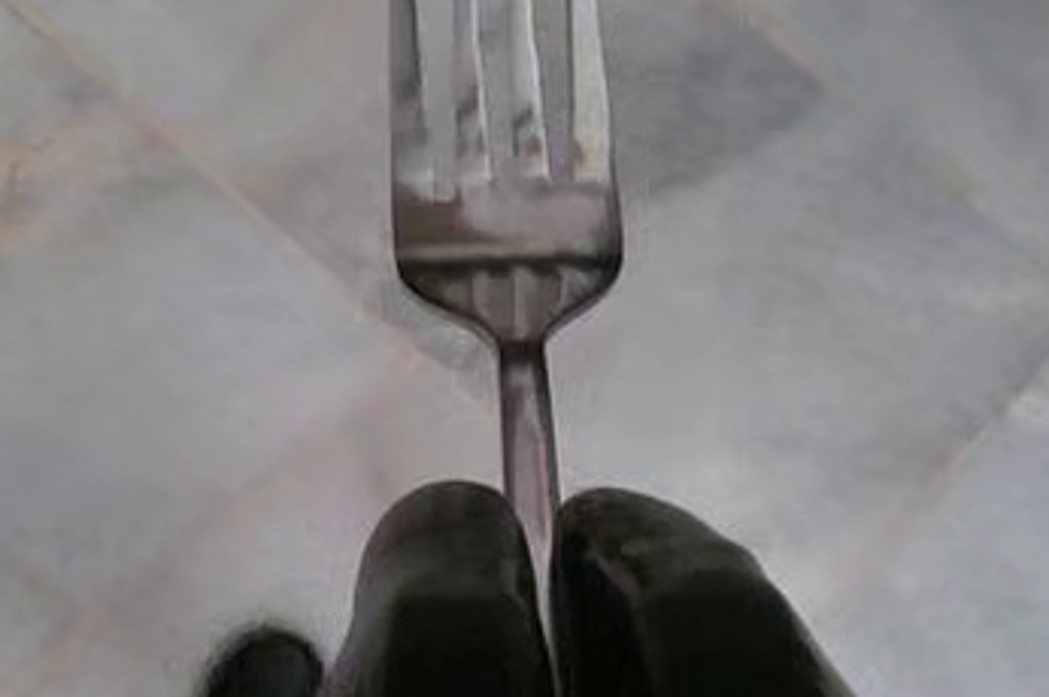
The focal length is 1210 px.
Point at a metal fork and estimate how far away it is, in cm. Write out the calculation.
Pixel: (513, 246)
Opposite edges: (396, 238), (620, 216)
Apparent span = √((620 − 396)² + (238 − 216)²) = 225 px
True span ≈ 2.3 cm
Distance = focal length × true span / apparent span = 1210 × 2.3 / 225 = 12.4 cm
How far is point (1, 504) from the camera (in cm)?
66.2
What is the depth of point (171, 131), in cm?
67.0
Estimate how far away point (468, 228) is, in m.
0.121
